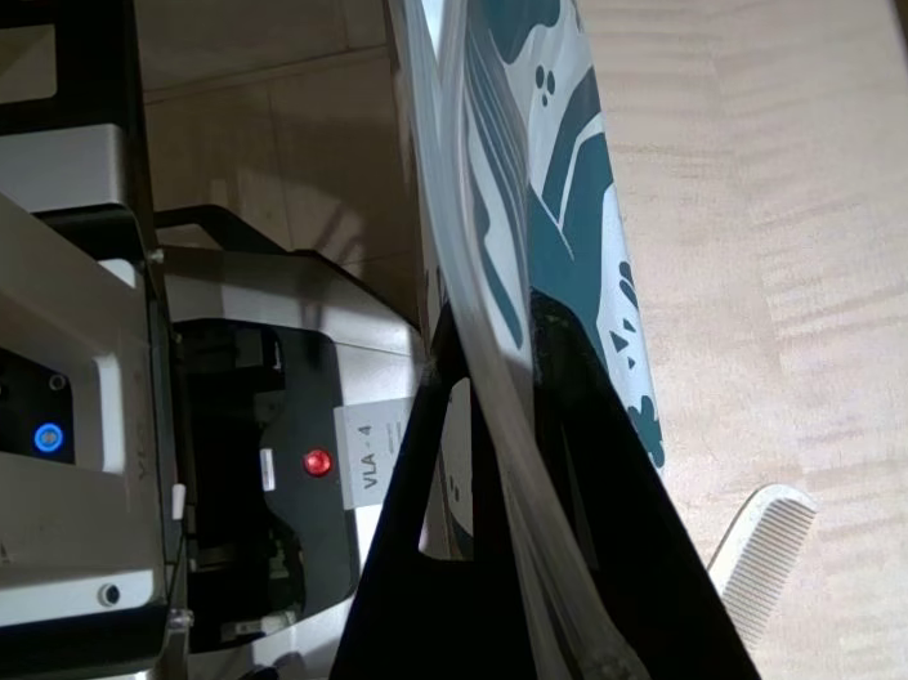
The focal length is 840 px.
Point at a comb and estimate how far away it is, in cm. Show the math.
Position in the image: (760, 547)
Opposite edges: (720, 543), (787, 577)
Size in pixels = √((787 − 720)² + (577 − 543)²) = 75 px
Physical size ≈ 2.6 cm
Depth = focal length × physical size / size in pixels = 840 × 2.6 / 75 = 29.1 cm
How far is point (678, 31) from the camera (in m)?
0.344
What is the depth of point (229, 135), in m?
1.167
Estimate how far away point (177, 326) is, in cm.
86.0
